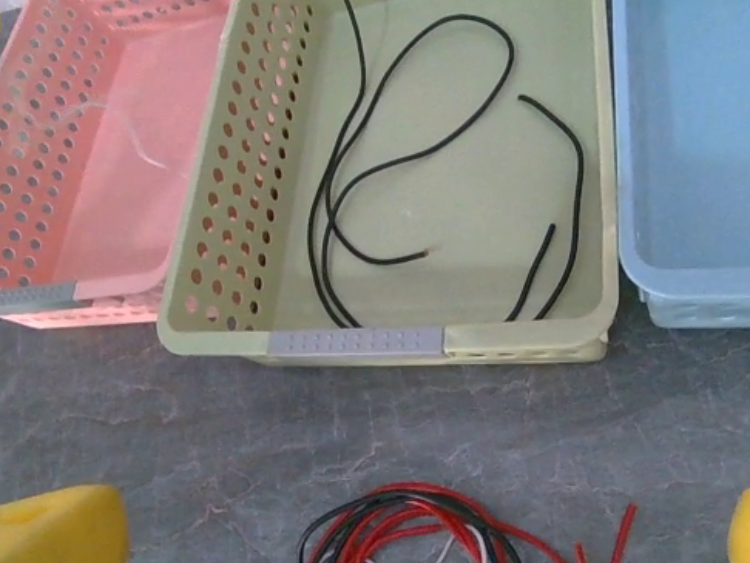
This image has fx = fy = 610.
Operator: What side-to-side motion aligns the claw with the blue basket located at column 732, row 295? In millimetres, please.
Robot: 101 millimetres right
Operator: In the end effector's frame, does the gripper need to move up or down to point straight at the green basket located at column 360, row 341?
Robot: Down
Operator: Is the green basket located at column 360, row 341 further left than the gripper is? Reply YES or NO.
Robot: YES
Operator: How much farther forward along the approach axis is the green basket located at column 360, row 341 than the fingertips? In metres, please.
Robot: Approximately 0.141 metres
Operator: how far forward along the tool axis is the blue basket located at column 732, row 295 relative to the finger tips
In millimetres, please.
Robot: Approximately 110 millimetres
